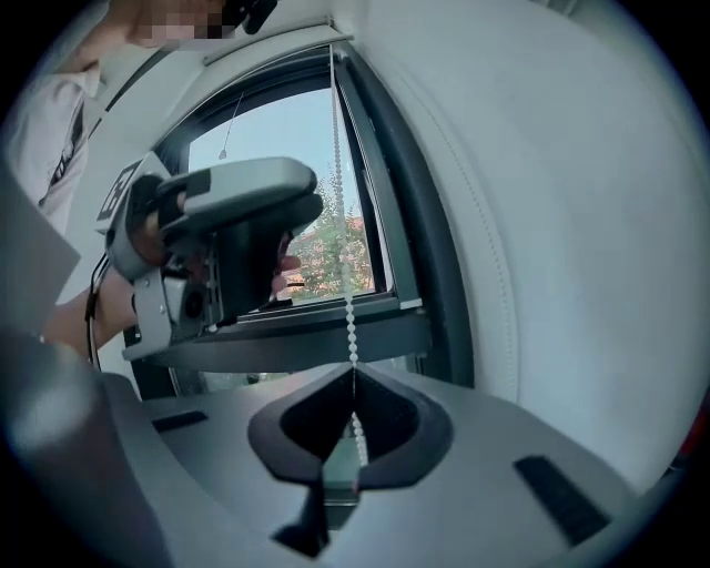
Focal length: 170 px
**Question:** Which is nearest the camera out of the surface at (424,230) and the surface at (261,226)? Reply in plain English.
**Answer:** Out of the surface at (424,230) and the surface at (261,226), closest to the camera is the surface at (261,226).

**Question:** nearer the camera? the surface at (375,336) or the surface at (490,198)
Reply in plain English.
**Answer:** Looking at the surface at (375,336) and the surface at (490,198), the camera sits closer to the surface at (490,198).

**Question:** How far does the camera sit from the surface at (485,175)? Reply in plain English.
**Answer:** In this image, the depth of the surface at (485,175) is roughly 4.6 inches.

